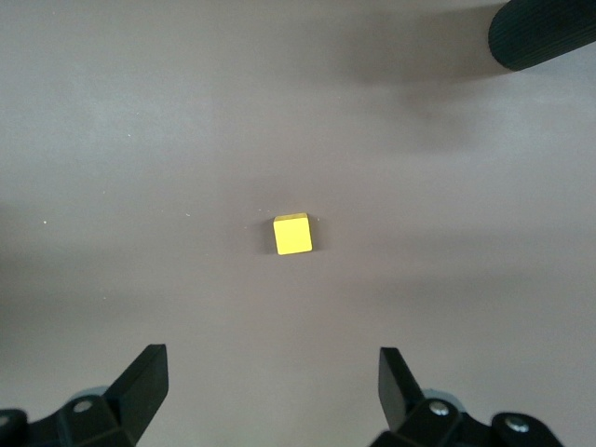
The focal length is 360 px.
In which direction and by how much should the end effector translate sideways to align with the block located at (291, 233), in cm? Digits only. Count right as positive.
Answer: +0.2
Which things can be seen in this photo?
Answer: A small yellow block, a dark rounded object at the top right, and two black gripper fingers are visible on or above a grey surface.
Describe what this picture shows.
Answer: Seen from above, a yellow cube sits on a plain grey surface between and beyond two black gripper fingers, with a dark cylindrical object poking in at the upper right corner.
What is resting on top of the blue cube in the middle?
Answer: The cube in the middle is yellow, not blue, and nothing is resting on it.
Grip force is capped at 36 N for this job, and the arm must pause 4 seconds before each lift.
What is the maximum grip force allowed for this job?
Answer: The grip force is capped at 36 N.
